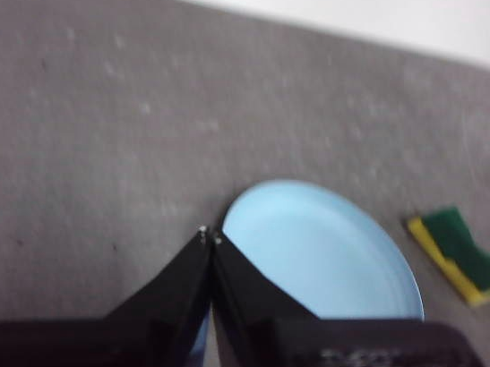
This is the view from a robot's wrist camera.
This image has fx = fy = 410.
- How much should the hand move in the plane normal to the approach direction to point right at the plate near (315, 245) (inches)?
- Right 4.3 in, then down 6.2 in.
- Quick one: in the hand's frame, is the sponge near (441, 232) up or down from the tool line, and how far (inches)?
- Down 6.7 in.
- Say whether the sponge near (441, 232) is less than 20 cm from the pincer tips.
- No.
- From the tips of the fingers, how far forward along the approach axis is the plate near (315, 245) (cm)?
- Roughly 24.7 cm.
